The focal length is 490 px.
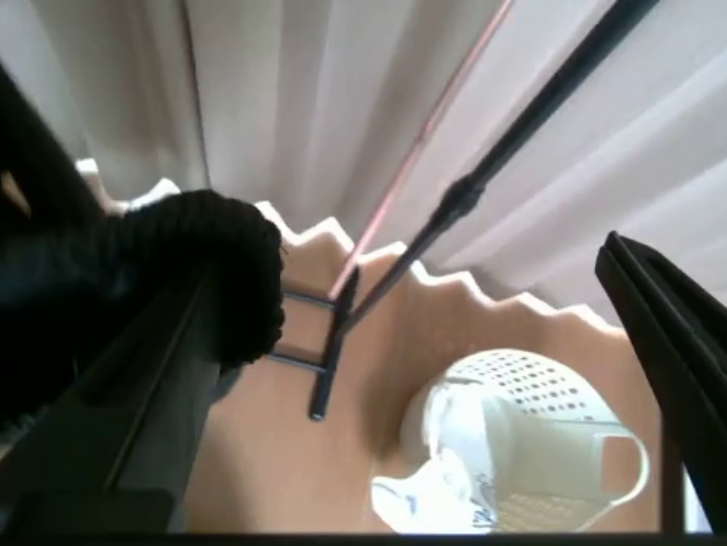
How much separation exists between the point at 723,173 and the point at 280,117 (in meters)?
0.745

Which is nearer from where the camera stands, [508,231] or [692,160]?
[692,160]

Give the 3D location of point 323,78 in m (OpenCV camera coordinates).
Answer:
(-0.062, -0.309, 0.775)

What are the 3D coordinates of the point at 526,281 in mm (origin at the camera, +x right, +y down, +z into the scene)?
(437, 22, 1281)

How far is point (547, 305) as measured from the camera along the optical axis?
1391 millimetres

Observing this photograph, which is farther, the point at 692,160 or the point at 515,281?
the point at 515,281

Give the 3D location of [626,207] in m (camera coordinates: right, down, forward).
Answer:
(0.490, -0.123, 0.880)

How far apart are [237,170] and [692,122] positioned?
33.25 inches

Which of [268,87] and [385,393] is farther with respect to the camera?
[385,393]

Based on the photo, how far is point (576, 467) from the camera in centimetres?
103.9

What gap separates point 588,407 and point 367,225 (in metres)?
0.650

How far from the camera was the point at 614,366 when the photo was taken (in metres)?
1.411

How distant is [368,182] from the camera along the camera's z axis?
103.3 cm

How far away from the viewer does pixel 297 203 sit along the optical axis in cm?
118.0

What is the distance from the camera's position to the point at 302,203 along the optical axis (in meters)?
1.176

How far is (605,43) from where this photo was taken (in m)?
0.282

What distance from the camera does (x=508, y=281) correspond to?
4.279 feet

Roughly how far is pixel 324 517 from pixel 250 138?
828 millimetres

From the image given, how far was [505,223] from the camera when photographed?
1043 mm

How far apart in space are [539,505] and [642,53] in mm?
869

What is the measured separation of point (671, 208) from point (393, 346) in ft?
2.327
